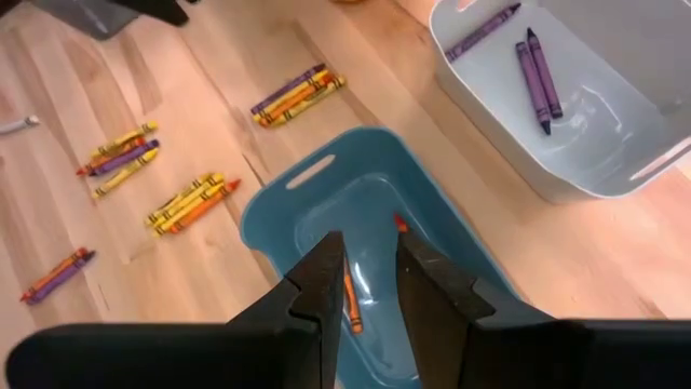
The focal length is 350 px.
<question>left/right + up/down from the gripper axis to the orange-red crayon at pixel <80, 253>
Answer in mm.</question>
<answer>300 mm to the left; 141 mm down</answer>
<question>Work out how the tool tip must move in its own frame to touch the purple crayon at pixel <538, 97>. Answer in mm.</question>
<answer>164 mm to the right; 25 mm up; 227 mm forward</answer>
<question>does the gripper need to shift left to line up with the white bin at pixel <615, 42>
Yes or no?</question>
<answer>no</answer>
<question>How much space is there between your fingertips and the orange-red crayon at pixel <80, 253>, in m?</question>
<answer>0.408 m</answer>
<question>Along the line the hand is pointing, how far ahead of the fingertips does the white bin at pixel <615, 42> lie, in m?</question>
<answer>0.223 m</answer>
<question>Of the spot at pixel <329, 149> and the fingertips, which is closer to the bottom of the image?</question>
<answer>the fingertips</answer>
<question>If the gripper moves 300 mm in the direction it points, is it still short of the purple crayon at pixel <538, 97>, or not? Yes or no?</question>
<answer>no</answer>
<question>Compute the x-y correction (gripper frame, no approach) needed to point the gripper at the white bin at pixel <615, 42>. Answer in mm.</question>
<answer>219 mm to the right; 71 mm up</answer>
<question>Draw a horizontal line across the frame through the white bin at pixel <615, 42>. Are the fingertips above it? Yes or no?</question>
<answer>no</answer>
